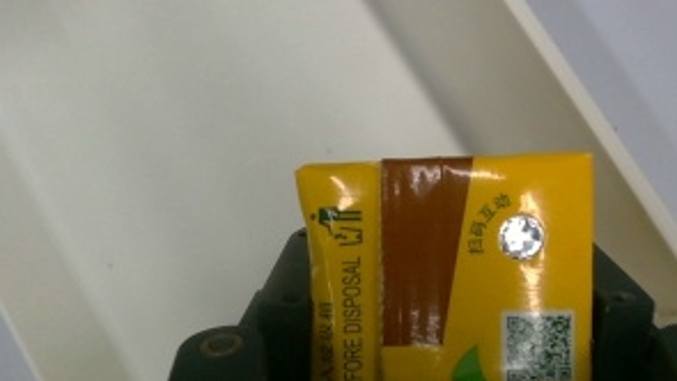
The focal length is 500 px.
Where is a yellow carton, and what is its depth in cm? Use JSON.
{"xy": [450, 237], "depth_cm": 7.4}
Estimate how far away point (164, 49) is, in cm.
22.1
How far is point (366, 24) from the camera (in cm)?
21.5
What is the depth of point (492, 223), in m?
0.074
